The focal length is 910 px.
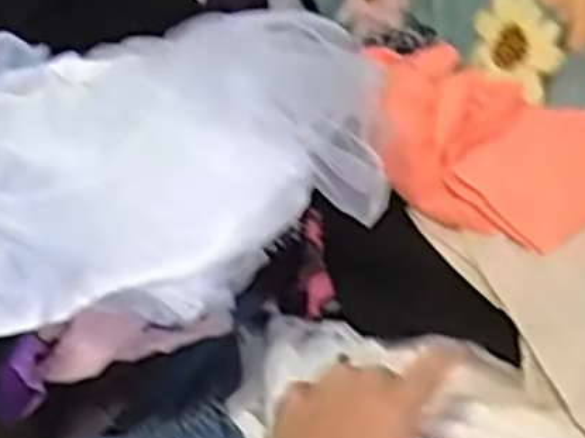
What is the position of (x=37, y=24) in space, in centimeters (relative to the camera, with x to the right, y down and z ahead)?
(-19.9, -15.3, 70.2)

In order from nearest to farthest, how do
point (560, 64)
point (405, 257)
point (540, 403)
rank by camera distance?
1. point (540, 403)
2. point (405, 257)
3. point (560, 64)

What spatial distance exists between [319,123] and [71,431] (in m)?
0.267

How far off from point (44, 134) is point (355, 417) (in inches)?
10.76

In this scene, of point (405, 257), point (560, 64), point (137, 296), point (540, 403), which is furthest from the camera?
point (560, 64)

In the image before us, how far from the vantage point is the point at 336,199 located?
0.628 metres

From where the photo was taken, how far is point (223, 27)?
576 millimetres

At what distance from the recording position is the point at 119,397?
62.9 cm

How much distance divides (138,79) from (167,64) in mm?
23

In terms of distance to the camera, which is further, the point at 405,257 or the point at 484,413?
the point at 405,257

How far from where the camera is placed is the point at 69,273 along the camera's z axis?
0.570 meters

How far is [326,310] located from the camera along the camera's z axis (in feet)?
2.333

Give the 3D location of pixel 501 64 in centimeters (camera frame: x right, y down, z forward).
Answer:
(17.4, -13.1, 82.8)

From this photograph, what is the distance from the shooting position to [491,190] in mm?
667

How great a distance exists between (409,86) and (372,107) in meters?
0.042

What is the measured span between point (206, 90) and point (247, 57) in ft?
0.108

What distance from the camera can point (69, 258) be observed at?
1.870ft

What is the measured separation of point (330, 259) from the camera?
72.0 centimetres

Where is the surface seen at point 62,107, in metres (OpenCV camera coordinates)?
(-0.157, -0.077, 0.615)

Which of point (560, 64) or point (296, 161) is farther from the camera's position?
point (560, 64)

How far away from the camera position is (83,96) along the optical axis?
62.5 centimetres

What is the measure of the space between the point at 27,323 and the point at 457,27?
48.1 centimetres
